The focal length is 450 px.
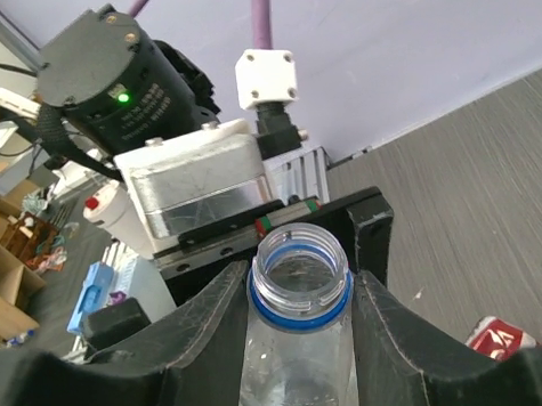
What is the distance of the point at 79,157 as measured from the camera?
230mm

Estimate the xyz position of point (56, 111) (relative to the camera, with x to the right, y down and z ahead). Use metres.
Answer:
(-0.094, -0.040, 0.205)

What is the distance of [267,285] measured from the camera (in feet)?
0.429

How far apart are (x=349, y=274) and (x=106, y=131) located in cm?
13.3

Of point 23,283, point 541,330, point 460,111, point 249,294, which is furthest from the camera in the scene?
point 23,283

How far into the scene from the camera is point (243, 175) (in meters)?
0.152

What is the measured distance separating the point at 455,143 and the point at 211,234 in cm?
58.7

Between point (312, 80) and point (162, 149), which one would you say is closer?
point (162, 149)

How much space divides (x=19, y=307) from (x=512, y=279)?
2973 mm

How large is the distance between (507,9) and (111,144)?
2.324 ft

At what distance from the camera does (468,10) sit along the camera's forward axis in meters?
0.691

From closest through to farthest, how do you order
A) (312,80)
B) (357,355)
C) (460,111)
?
(357,355) < (460,111) < (312,80)

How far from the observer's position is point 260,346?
14.5cm

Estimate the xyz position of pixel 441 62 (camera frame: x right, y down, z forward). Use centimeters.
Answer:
(29.0, -24.1, 74.9)

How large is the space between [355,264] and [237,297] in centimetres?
10.4

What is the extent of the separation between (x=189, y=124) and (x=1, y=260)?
2.999 metres

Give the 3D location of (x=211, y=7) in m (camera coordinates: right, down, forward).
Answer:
(-0.090, -0.299, 0.704)

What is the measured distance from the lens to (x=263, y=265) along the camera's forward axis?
13.6 cm

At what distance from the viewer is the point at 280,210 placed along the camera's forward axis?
202 millimetres

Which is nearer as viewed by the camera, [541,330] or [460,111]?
[541,330]

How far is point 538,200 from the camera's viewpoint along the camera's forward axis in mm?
537

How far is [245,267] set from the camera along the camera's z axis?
140 mm

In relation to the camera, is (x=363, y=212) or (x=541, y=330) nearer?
(x=363, y=212)
